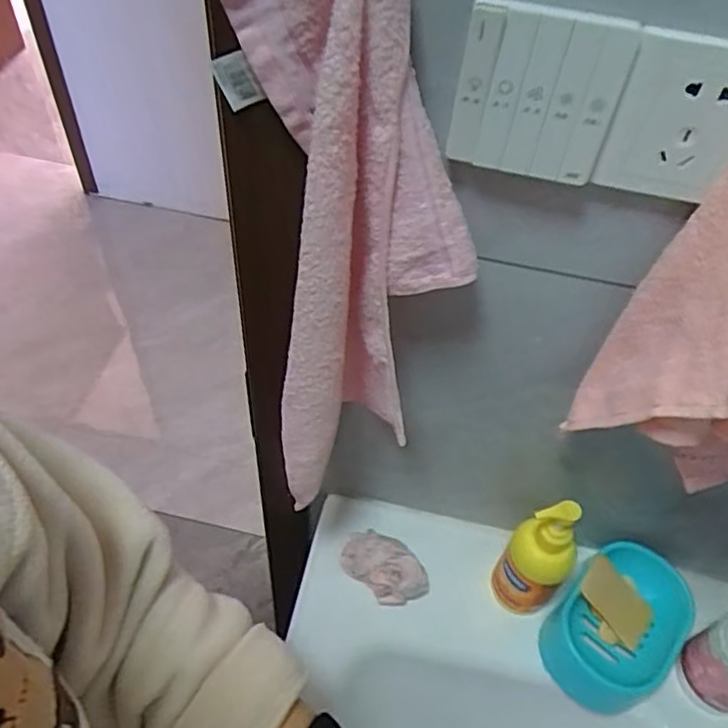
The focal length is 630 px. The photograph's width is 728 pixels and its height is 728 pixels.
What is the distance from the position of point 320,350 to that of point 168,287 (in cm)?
157.1

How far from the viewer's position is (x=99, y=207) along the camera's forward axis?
85.92 inches

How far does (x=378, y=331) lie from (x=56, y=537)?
243 mm

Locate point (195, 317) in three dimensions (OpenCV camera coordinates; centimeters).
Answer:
(-48.2, -13.2, 178.6)

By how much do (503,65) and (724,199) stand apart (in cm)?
14.4

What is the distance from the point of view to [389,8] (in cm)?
30.3

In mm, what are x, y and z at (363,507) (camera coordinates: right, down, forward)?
(0, 166, 725)

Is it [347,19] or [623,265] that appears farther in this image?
[623,265]

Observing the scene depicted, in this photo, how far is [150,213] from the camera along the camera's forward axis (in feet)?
7.122

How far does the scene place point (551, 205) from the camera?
38.7 centimetres

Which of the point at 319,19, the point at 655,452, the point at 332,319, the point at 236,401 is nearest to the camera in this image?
the point at 319,19

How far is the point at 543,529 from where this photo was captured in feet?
1.887

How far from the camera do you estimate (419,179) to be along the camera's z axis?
0.365 metres

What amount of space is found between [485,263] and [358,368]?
13.9 cm

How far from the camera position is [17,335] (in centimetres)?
179.1

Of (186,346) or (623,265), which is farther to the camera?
(186,346)

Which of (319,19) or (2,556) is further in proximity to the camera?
(319,19)

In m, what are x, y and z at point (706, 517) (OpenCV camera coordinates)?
(0.333, 0.149, 0.608)

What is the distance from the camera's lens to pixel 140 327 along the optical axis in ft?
6.062

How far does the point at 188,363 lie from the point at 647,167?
153.5cm

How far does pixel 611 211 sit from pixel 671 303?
0.070 m

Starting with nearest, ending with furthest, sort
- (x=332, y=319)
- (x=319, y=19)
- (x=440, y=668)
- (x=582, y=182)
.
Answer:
(x=319, y=19) → (x=582, y=182) → (x=332, y=319) → (x=440, y=668)

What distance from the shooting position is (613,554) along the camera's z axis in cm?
66.3
